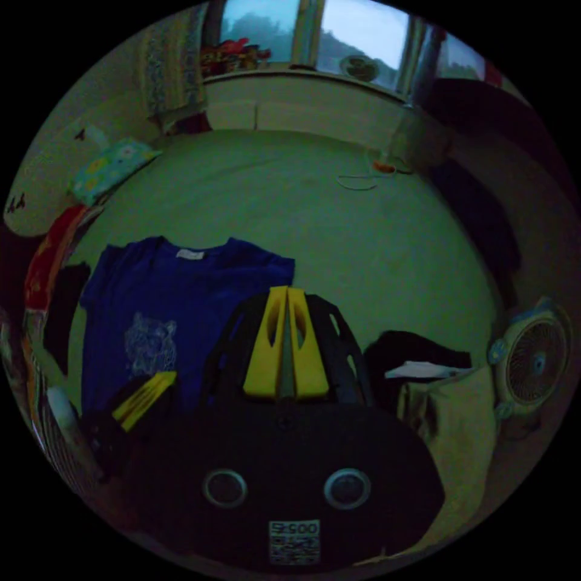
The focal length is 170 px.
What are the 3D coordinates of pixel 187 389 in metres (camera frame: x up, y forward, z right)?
(-0.256, 0.374, -0.279)

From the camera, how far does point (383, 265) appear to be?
2.087 ft

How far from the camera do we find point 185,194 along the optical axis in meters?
0.79

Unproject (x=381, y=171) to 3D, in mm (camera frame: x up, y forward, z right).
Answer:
(1076, 1136, 797)

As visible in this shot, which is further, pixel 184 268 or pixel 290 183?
pixel 290 183

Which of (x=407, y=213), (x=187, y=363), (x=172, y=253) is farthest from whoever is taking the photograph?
(x=407, y=213)

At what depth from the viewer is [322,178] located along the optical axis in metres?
0.94

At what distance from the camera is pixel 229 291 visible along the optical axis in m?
0.52

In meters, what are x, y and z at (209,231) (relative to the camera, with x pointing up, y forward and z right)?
(0.272, 0.656, -0.348)

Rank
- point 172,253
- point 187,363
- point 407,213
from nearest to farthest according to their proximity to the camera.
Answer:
point 187,363 → point 172,253 → point 407,213

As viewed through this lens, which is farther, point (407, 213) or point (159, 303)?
point (407, 213)

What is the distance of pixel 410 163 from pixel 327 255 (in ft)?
7.37

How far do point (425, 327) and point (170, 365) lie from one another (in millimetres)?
870

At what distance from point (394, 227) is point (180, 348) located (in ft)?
3.48

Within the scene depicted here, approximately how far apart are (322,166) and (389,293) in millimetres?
1045

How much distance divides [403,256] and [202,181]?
3.994 ft

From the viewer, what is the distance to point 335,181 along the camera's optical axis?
932mm

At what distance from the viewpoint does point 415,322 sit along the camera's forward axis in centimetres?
52.9

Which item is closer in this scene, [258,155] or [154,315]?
[154,315]

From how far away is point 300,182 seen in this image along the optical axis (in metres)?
0.88

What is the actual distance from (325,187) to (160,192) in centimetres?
107.9

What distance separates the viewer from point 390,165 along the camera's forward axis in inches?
46.19

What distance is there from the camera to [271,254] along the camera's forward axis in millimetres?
587
